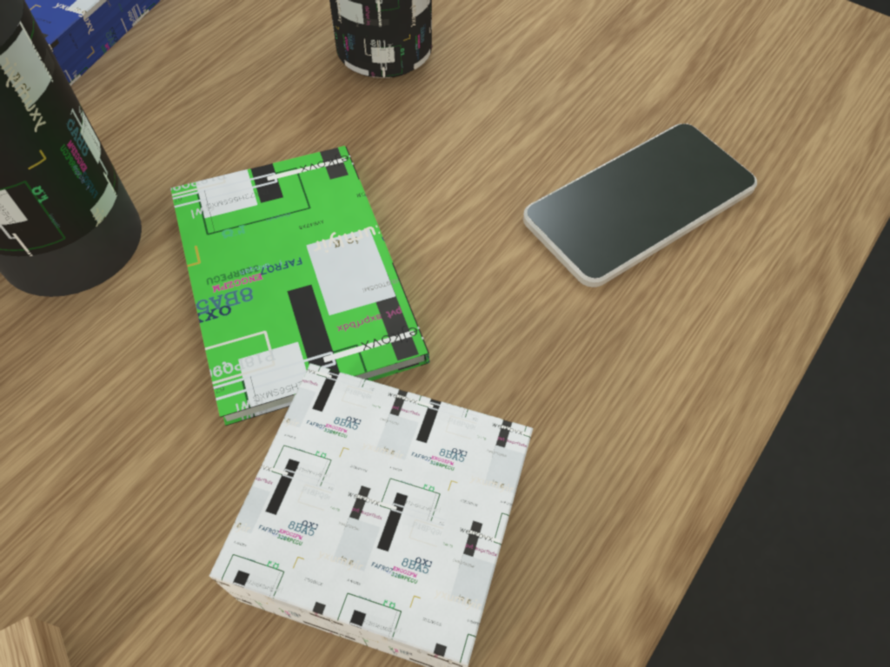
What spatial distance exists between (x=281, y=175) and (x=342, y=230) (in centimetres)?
6.3

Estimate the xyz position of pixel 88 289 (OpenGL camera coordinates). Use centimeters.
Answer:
(-21.7, 2.7, -43.6)

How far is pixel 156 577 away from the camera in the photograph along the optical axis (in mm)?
348

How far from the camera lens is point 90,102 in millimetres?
522

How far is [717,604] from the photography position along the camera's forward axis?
0.94 m

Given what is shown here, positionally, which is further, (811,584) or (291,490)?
(811,584)

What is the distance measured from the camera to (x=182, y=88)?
531 millimetres

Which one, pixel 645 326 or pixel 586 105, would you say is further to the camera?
pixel 586 105

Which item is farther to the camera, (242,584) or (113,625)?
(113,625)

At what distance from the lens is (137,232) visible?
453 millimetres

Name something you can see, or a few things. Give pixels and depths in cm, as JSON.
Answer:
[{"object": "phone", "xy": [638, 203], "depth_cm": 46.6}]

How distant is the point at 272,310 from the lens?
415 millimetres

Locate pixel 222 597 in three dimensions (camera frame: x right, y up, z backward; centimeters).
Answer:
(-10.7, -12.6, -34.4)

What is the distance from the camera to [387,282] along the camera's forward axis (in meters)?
0.43

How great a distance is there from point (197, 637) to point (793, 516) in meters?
0.91

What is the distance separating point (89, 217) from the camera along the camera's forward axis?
40.2 cm

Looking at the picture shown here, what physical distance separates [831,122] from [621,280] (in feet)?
0.73

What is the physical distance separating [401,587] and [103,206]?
0.905 ft
